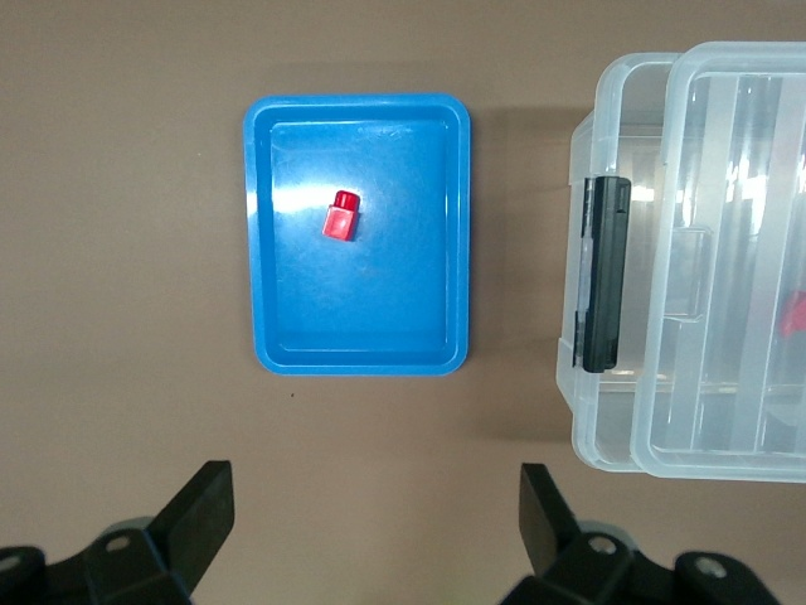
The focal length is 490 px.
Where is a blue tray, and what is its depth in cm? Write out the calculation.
Position in the image: (373, 303)
Endpoints: (357, 96), (357, 373)
Size in the image = 373 - 96 = 277 px
Actual size ~ 33.0 cm
Depth = focal length * actual size / size in the image = 490 * 33.0 / 277 = 58.4 cm
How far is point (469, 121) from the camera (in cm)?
56.0
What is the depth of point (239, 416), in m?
0.65
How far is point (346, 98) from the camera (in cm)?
55.8
